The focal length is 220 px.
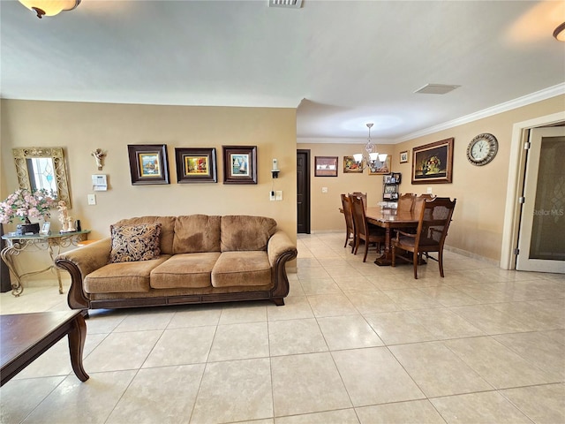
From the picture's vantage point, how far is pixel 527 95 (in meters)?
2.87

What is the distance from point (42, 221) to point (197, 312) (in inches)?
93.2

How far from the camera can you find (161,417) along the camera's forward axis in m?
1.21

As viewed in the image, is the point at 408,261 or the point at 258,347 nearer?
the point at 258,347

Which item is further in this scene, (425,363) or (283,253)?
(283,253)

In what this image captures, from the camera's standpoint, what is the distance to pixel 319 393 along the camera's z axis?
1.34 meters

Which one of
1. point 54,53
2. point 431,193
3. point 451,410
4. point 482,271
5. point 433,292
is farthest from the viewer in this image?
point 431,193

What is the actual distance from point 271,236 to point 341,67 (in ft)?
6.47

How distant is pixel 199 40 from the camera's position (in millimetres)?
1747

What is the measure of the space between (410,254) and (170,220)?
384cm

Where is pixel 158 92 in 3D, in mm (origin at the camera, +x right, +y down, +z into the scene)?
(-1471, -1419, 2656)

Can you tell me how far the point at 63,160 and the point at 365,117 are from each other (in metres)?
4.36

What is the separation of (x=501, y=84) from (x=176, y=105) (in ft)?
12.7

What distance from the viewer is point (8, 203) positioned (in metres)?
2.39

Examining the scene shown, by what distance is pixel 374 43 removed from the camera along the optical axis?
1789mm

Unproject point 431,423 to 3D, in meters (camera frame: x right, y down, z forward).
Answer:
(0.77, 1.09, 1.16)

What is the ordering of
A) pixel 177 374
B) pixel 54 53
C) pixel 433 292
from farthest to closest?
1. pixel 433 292
2. pixel 54 53
3. pixel 177 374

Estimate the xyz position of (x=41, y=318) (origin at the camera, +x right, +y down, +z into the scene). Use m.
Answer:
(-1.47, 0.65, 1.37)

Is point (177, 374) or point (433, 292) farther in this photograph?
point (433, 292)

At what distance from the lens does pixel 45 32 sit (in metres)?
1.64

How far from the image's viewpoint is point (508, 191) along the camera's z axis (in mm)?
3193

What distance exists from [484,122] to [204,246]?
460cm

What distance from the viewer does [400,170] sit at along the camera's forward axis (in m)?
5.55
